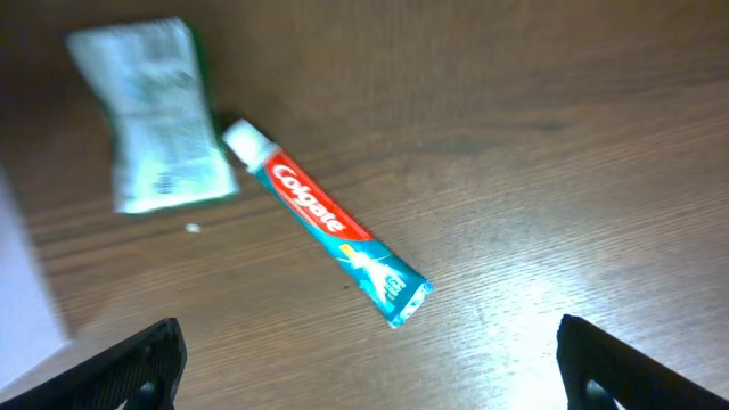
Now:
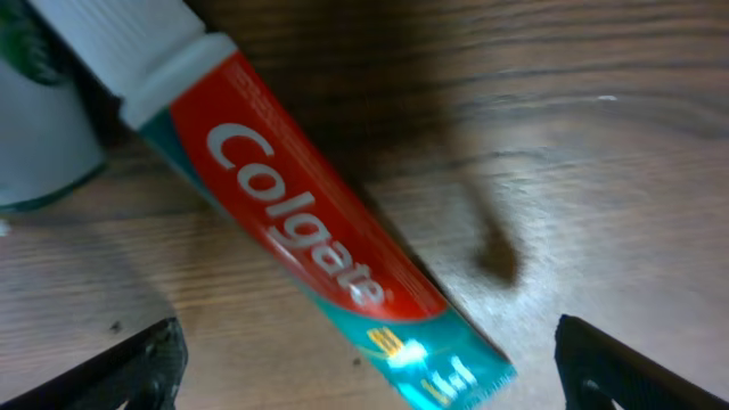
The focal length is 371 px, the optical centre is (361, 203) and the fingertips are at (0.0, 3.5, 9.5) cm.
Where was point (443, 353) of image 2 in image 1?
[379, 261]
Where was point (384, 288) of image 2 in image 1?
[341, 224]
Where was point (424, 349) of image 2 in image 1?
[367, 256]
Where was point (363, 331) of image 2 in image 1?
[337, 246]
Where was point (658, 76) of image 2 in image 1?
[438, 132]
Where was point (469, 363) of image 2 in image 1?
[398, 271]
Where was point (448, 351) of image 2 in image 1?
[382, 260]
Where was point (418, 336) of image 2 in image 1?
[363, 249]
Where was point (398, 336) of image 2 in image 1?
[353, 248]
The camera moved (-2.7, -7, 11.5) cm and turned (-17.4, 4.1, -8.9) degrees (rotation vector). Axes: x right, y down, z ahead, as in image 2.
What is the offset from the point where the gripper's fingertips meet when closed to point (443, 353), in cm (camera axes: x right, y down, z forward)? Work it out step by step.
In image 1: (379, 261)
Lens distortion: small
With the camera's turn undone = (379, 261) rotated by (17.4, -4.1, 8.9) degrees = (352, 148)
Shift in y = 148 - 353 = -205 px
Pixels from centre = 148 - 203 = -55 px
Depth = (focal length * move down - pixels from centre * move ahead) / shift = (371 * (-7) - (-55) * 11.5) / (-205) = (-2597 - (-632.5)) / (-205) = -1964.5 / (-205) = 9.6 cm
Right of the camera = (x - centre x) * depth / focal length = (443 - 361) * 9.6 / 371 = 2.1 cm
Down from the camera = (y - centre y) * depth / focal length = (353 - 203) * 9.6 / 371 = 3.9 cm
From the fingertips = (right, down, depth) - fingertips = (2.1, 3.9, 9.6) - (0.0, 3.5, 9.5) = (2.1, 0.4, 0.1) cm
If I closed now, would that point be between the fingertips? maybe
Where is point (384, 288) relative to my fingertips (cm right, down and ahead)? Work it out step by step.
In image 1: (341, 224)
Lens distortion: small
With the camera's turn undone = (341, 224) rotated by (17.4, -4.1, 8.9) degrees = (319, 104)
Shift in y = 104 - 288 = -184 px
Pixels from centre = 104 - 203 = -99 px
Depth = (focal length * move down - pixels from centre * move ahead) / shift = (371 * (-7) - (-99) * 11.5) / (-184) = (-2597 - (-1138.5)) / (-184) = -1458.5 / (-184) = 7.9 cm
Right of the camera = (x - centre x) * depth / focal length = (384 - 361) * 7.9 / 371 = 0.5 cm
Down from the camera = (y - centre y) * depth / focal length = (288 - 203) * 7.9 / 371 = 1.8 cm
From the fingertips = (right, down, depth) - fingertips = (0.5, 1.8, 7.9) - (0.0, 3.5, 9.5) = (0.5, -1.7, -1.6) cm
If I closed now, would that point be between the fingertips? no
